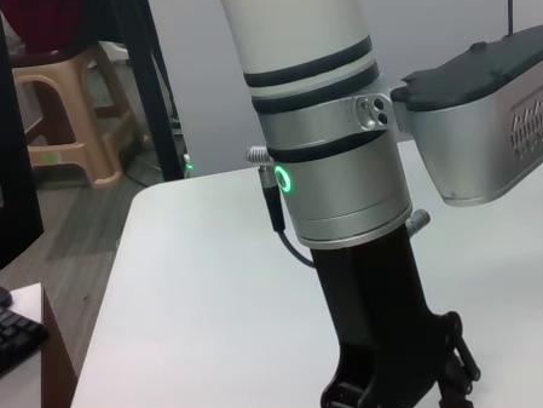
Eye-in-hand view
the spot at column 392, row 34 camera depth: 80 cm
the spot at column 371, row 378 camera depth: 32 cm
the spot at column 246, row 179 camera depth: 73 cm
